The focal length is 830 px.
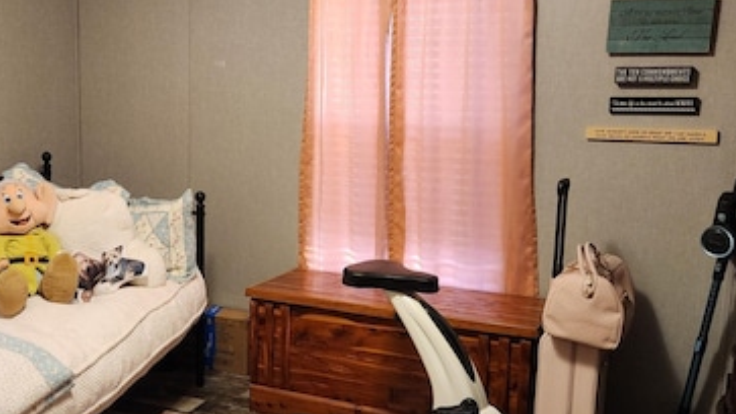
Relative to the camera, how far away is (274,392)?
11.6 ft

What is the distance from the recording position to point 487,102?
11.7 ft

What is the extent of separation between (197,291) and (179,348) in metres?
0.58

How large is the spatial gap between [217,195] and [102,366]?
1.48m

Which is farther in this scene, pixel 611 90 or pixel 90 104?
pixel 90 104

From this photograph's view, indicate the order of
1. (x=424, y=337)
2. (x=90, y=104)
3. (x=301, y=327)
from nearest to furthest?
1. (x=424, y=337)
2. (x=301, y=327)
3. (x=90, y=104)

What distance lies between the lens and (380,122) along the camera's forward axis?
3743mm

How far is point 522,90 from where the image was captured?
11.6 ft

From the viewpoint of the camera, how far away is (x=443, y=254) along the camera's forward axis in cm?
371

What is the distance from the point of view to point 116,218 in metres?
3.58

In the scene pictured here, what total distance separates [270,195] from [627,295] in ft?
5.57

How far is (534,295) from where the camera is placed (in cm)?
361

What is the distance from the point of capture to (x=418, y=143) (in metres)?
3.69

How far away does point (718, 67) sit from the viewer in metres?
3.31

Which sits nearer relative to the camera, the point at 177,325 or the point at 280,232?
the point at 177,325

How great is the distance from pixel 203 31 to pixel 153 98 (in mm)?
445

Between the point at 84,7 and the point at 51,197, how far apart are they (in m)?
1.34

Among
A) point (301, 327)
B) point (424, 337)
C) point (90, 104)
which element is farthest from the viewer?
point (90, 104)

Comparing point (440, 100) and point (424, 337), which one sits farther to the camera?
point (440, 100)

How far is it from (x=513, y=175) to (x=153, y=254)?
1.56 metres

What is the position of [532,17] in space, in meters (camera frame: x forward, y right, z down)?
(3.48, 0.65, -0.76)

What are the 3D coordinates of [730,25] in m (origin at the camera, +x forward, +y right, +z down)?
(3.28, 1.33, -0.67)

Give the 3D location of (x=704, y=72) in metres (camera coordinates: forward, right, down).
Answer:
(3.32, 1.25, -0.50)
